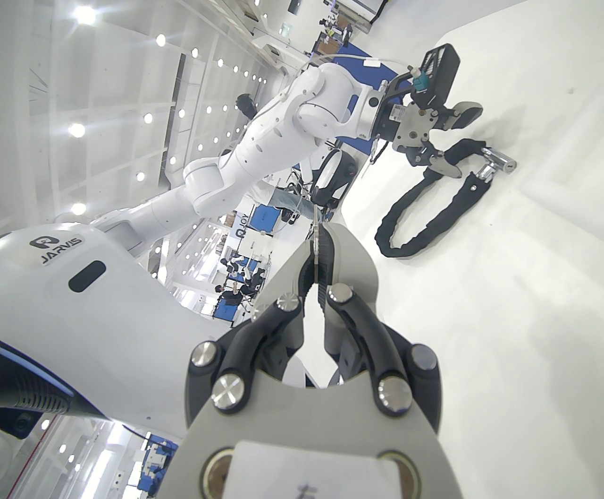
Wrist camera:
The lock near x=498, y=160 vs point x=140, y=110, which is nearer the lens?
The lock near x=498, y=160.
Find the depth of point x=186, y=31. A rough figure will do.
Its depth is about 13ft.
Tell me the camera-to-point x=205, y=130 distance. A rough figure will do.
20ft, roughly.
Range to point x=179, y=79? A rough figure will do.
It's 15ft away.
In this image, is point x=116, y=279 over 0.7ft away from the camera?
yes
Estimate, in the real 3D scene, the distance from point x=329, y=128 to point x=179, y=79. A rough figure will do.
Roughly 19ft in a straight line.
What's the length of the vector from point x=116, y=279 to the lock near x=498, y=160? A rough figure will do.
Around 2ft.
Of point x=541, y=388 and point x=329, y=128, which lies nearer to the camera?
Pretty sure it's point x=541, y=388.
